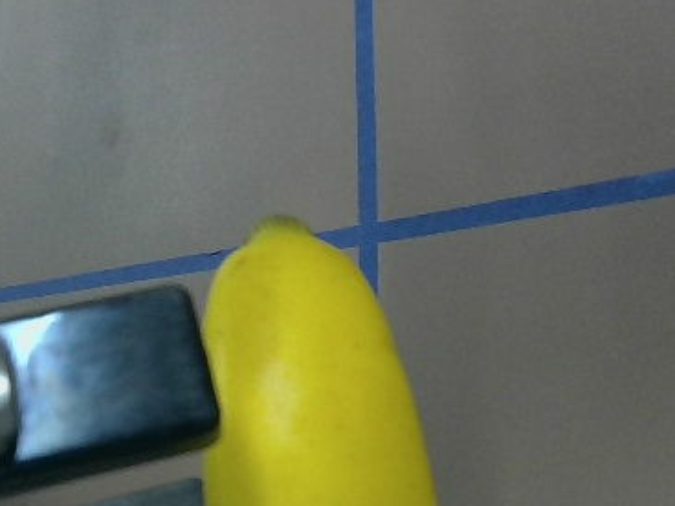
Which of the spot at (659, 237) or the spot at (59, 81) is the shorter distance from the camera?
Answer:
The spot at (659, 237).
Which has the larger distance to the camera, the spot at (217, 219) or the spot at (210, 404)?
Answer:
The spot at (217, 219).
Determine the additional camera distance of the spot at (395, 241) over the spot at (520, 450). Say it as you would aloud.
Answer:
Fifty-two millimetres.
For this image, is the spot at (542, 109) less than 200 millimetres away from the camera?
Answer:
No.
